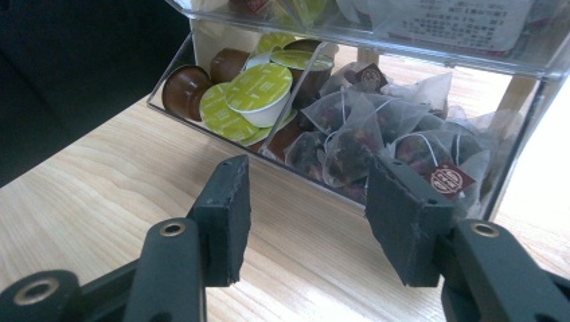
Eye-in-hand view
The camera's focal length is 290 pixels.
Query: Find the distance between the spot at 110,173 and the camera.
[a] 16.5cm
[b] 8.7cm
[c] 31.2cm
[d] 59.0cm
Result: c
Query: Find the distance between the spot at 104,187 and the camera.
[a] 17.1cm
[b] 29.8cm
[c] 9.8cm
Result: b
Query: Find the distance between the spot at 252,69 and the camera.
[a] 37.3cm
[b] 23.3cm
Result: b
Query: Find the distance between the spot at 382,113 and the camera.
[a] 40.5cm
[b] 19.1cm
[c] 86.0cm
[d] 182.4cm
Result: b
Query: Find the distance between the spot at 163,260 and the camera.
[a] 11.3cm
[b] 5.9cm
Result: b
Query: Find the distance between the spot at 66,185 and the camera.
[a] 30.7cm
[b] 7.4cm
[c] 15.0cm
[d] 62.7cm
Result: a
